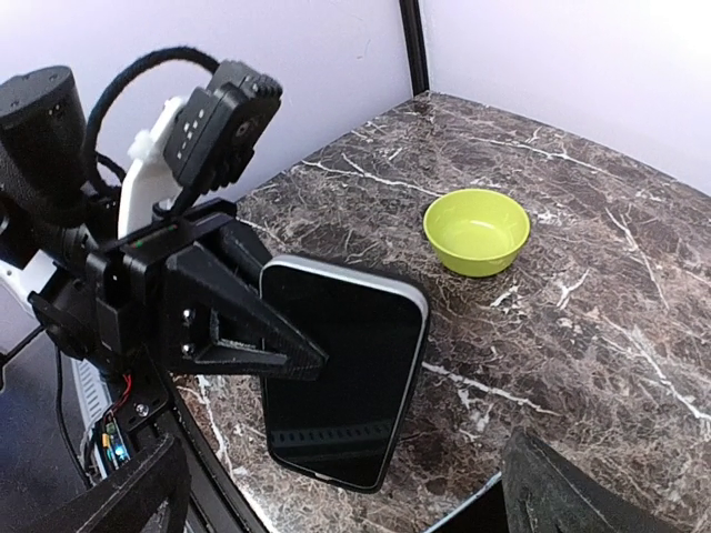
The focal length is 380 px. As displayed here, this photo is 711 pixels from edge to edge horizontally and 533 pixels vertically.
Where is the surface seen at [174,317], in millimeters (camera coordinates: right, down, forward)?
(-73, 21, 152)

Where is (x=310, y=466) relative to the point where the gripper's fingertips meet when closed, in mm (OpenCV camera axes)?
(-21, 65, 108)

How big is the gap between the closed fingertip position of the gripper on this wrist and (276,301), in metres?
0.080

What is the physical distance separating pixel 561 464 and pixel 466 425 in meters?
0.243

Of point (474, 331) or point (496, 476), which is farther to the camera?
point (474, 331)

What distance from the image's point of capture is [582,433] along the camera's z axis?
0.848ft

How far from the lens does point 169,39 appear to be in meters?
0.444

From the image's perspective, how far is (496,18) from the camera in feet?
1.820

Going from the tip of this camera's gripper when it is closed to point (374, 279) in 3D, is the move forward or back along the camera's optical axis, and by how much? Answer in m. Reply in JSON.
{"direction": "forward", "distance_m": 0.049}

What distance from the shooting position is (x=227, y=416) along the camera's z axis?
341 millimetres

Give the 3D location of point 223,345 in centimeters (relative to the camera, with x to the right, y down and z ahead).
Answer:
(-5.7, 3.7, 17.1)

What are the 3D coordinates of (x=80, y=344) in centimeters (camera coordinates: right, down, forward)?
(-25.3, 7.3, 29.8)

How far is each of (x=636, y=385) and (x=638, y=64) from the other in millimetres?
478

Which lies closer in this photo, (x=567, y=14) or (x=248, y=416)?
(x=248, y=416)

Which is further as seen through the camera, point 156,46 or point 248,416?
point 156,46

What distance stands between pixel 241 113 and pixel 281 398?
135 millimetres

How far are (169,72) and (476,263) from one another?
1.627ft

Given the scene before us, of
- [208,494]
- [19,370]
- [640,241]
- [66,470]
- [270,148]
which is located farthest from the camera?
[270,148]

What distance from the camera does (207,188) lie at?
0.151 metres

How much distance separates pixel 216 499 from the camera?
283 millimetres

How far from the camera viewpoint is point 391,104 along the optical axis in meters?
0.791

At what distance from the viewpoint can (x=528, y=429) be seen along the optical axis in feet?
0.905

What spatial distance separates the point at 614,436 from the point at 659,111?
501 mm

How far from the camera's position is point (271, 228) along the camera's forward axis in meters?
0.526

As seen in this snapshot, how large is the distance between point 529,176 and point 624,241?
0.172 m

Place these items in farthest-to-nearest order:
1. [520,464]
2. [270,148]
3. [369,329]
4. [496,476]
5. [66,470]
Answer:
1. [270,148]
2. [66,470]
3. [496,476]
4. [369,329]
5. [520,464]

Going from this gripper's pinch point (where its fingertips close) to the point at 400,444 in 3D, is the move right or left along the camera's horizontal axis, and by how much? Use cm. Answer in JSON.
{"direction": "right", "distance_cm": 4.6}
